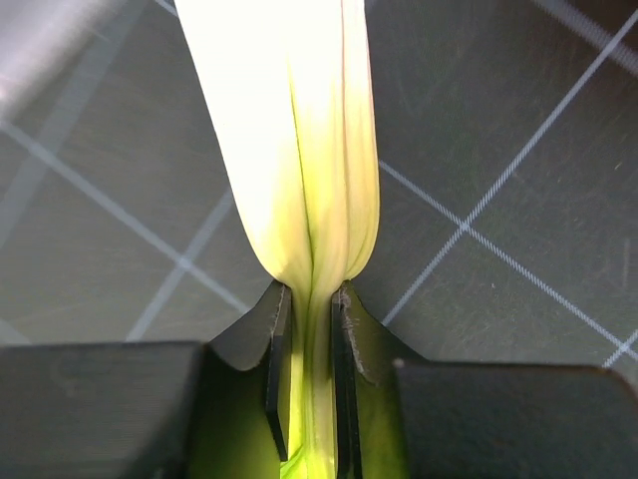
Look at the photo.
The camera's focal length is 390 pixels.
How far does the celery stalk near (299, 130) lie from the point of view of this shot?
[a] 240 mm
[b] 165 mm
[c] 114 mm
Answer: c
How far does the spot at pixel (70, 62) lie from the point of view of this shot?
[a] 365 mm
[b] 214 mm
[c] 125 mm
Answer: b
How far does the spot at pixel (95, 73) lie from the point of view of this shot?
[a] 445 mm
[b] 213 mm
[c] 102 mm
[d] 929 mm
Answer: b
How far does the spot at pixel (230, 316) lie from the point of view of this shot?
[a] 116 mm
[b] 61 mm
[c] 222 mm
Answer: c
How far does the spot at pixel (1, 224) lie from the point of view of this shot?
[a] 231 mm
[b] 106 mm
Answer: a
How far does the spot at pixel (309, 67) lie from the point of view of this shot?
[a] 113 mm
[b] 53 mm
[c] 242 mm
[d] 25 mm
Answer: a
